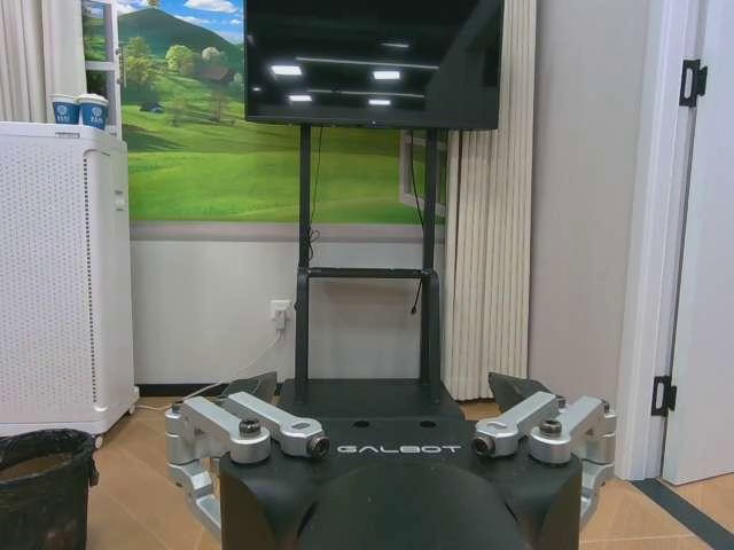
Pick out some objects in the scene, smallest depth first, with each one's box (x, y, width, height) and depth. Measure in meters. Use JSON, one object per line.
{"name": "black trash can", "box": [0, 430, 99, 120], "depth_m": 0.884}
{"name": "white door", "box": [663, 0, 71, 485], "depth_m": 1.355}
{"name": "white air purifier", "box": [0, 123, 138, 312], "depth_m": 1.445}
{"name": "blue paper cup", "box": [50, 94, 29, 31], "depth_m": 1.473}
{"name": "blue paper cup", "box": [77, 94, 32, 35], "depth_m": 1.474}
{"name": "black flat-screen tv", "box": [245, 0, 258, 129], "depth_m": 1.659}
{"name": "beige curtain", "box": [0, 0, 86, 123], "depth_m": 1.662}
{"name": "black tv stand", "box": [280, 124, 181, 293], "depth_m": 1.822}
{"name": "green landscape mural", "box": [118, 0, 301, 223], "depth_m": 1.871}
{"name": "beige curtain", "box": [443, 0, 94, 400], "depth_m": 1.887}
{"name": "white power plug", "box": [271, 300, 21, 31], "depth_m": 1.970}

